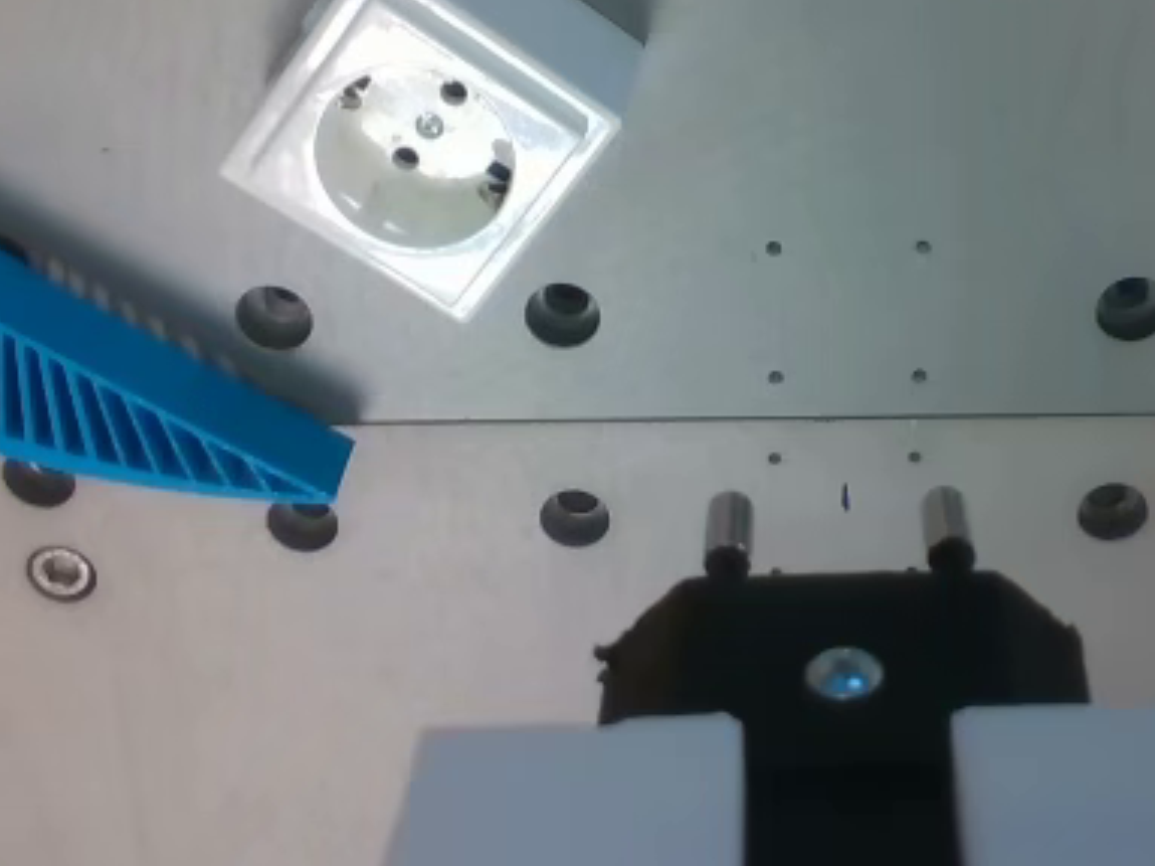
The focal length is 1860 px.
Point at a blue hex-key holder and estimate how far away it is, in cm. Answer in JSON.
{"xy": [94, 399], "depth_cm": 42.7}
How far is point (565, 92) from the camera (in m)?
0.371
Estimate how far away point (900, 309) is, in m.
0.449
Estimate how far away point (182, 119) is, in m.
0.424
